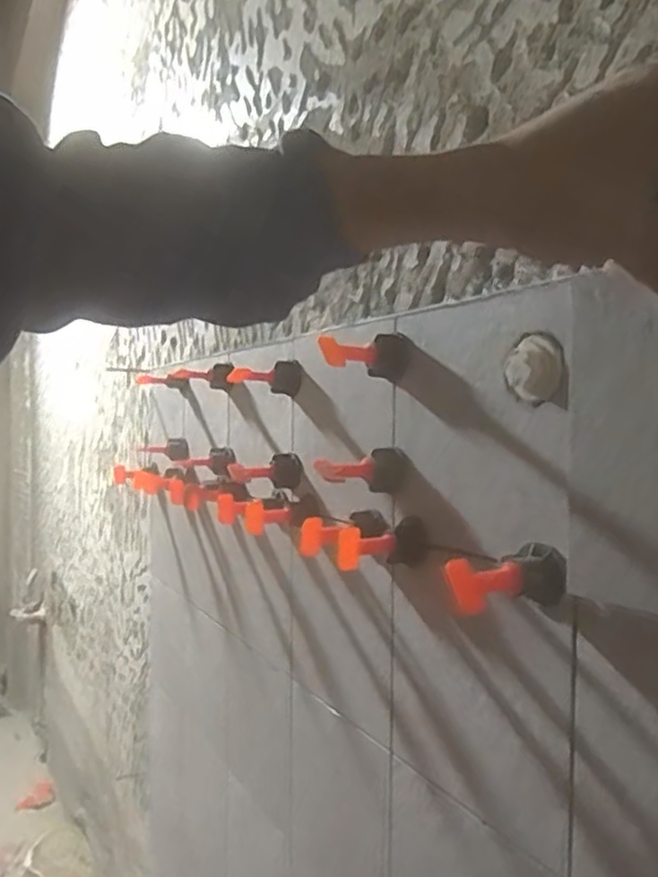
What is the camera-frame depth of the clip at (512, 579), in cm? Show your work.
Edge pixels: (444, 580), (567, 567)
Physical size parallel to the image plane ~ 6.0 cm
Size in the image = sqrt((567 - 444)**2 + (580 - 567)**2) = 124 px
Focal length ~ 660 px
Depth = focal length * physical size / size in the image = 660 * 6.0 / 124 = 31.9 cm
